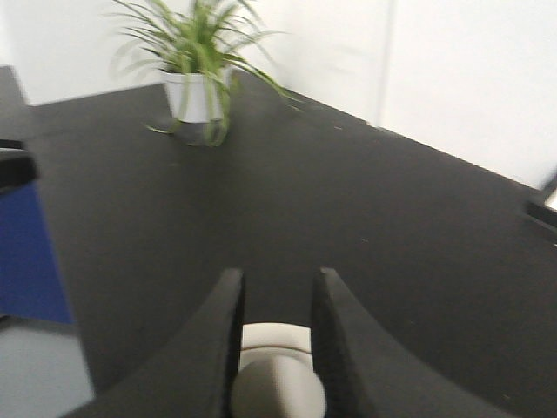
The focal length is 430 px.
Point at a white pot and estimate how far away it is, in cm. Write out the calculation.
Location: (196, 112)
Opposite edges: (187, 74), (199, 122)
Apparent size = √((199 − 187)² + (122 − 74)²) = 49 px
Physical size ≈ 12.1 cm
Distance = focal length × physical size ÷ apparent size = 430 × 12.1 ÷ 49 = 106.2 cm
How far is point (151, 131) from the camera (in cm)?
105.7
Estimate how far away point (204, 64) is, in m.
0.972
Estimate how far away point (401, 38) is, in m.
0.914
